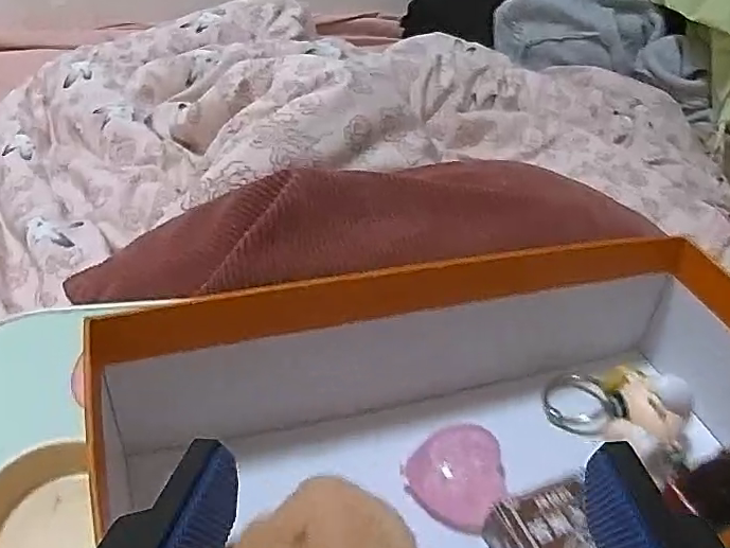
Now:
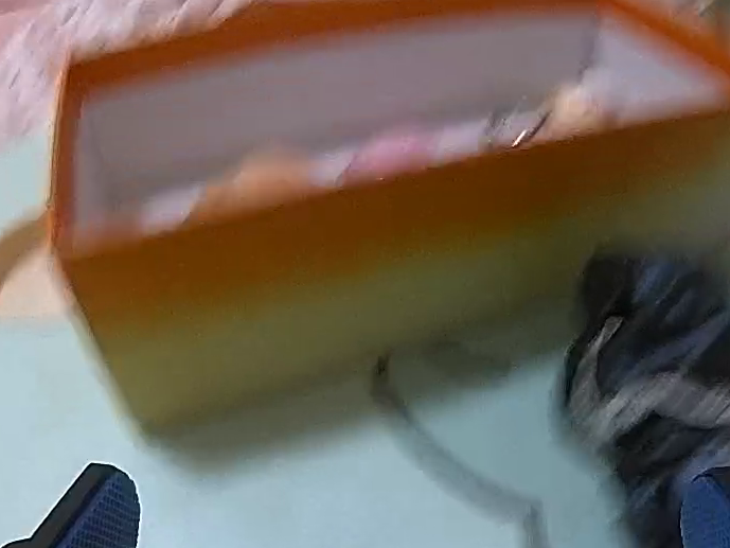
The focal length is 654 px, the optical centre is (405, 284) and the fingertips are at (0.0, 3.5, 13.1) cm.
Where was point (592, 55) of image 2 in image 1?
[659, 314]
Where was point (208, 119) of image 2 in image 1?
[246, 389]
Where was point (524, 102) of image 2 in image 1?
[584, 371]
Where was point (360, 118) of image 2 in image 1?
[415, 390]
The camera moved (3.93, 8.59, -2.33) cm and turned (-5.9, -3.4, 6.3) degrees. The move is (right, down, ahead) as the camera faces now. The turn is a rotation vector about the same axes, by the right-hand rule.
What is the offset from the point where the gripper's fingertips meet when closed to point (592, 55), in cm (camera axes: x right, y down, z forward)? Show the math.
In image 1: (659, 314)
Lens distortion: too large to triangulate
Depth by eye ≈ 29.3 cm
Right of the camera ≈ 9.0 cm
Down from the camera ≈ -11.1 cm
Offset = (right, down, depth) - fingertips = (9.0, -11.1, 29.3) - (0.0, 3.5, 13.1) = (9.0, -14.6, 16.2) cm
Between the fingers? no
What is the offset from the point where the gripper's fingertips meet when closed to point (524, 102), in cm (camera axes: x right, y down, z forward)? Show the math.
In image 1: (584, 371)
Lens distortion: small
Without the rotation = (584, 371) rotated by (5.9, 3.4, -6.3) degrees = (630, 282)
Shift in y = 282 - 102 = 180 px
Pixels from centre = 282 - 284 = -2 px
Depth = (focal length * move down - pixels from centre * move ahead) / shift = (654 * 8.59 - (-2) * (-2.33)) / 180 = (5617.86 - 4.66) / 180 = 5613.2 / 180 = 31.2 cm
Right of the camera ≈ 5.9 cm
Down from the camera ≈ -9.1 cm
Offset = (right, down, depth) - fingertips = (5.9, -9.1, 31.2) - (0.0, 3.5, 13.1) = (5.9, -12.6, 18.1) cm
Between the fingers? no
